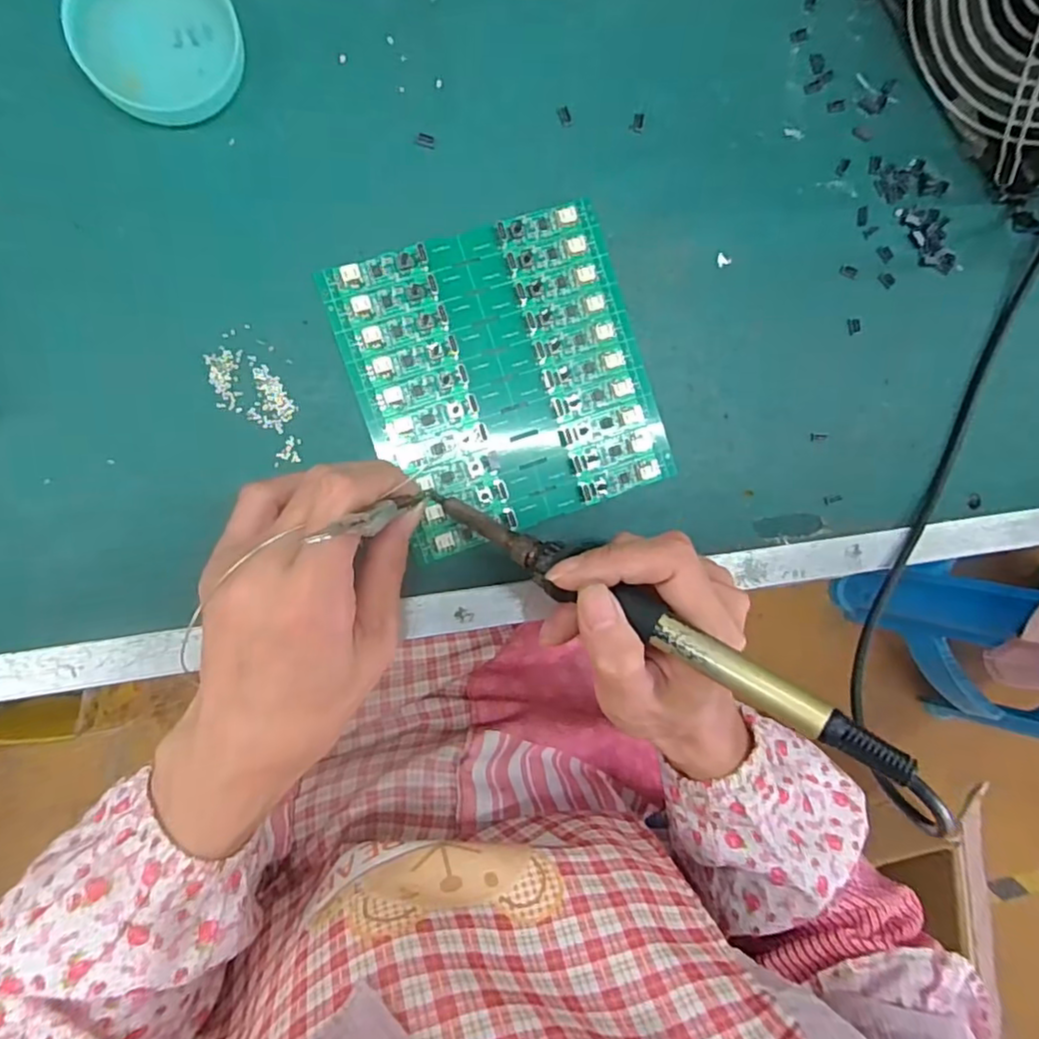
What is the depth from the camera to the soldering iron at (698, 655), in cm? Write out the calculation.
Edge pixels: (426, 491), (956, 823)
Physical span parallel to the image plane ≈ 23.7 cm
Span in pixels = sqrt((956 - 426)^2 + (823 - 491)^2) = 625 px
Focal length ≈ 620 px
Distance from the camera = focal length * physical span / span in pixels = 620 * 23.7 / 625 = 23.5 cm
